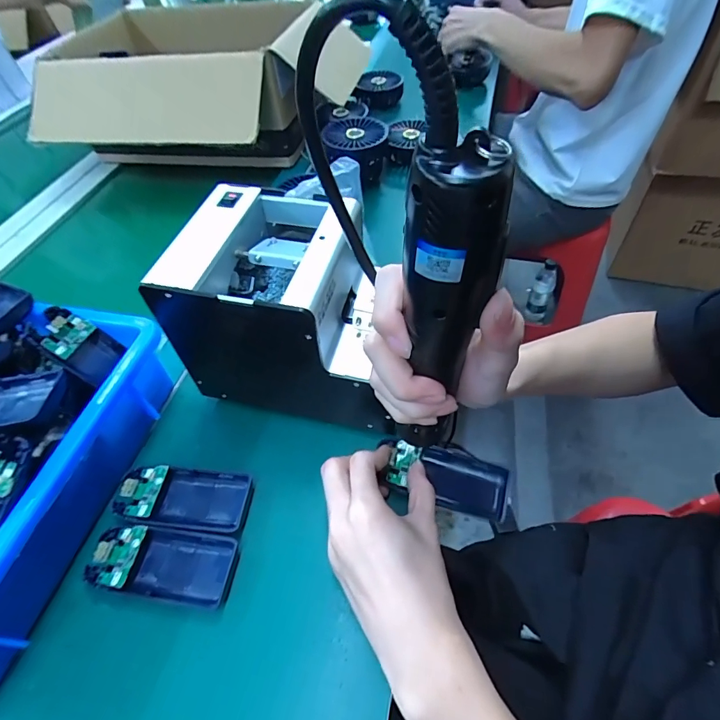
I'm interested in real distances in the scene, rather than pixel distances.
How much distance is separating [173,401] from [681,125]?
1.34m

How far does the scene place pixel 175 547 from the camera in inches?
12.33

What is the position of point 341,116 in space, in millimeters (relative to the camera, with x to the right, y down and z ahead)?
(-30, -392, 682)

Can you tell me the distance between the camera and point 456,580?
41.7cm

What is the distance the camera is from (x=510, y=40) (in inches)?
28.39

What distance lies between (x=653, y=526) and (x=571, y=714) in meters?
0.19

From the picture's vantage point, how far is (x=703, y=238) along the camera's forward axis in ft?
4.35

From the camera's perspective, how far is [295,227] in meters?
0.36

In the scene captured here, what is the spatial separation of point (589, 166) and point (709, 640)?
2.586ft

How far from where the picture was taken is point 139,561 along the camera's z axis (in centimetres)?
31.0

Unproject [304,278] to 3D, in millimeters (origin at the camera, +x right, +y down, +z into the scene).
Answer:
(-42, -61, 320)

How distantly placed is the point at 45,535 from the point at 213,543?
0.411ft

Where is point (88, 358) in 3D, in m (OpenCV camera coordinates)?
(-0.230, -0.001, 0.360)

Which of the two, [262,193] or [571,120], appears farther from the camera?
[571,120]

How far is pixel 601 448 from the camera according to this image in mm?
1132

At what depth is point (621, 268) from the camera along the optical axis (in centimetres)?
149.4

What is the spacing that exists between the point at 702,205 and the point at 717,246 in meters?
0.18

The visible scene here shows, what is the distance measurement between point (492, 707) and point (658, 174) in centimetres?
141.5

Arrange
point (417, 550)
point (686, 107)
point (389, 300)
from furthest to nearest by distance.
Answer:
point (686, 107), point (417, 550), point (389, 300)

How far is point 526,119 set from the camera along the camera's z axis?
37.88 inches

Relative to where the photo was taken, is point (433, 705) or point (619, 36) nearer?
point (433, 705)

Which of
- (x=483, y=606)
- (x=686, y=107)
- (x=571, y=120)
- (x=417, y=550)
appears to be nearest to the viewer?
(x=417, y=550)

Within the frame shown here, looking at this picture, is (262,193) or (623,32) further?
(623,32)
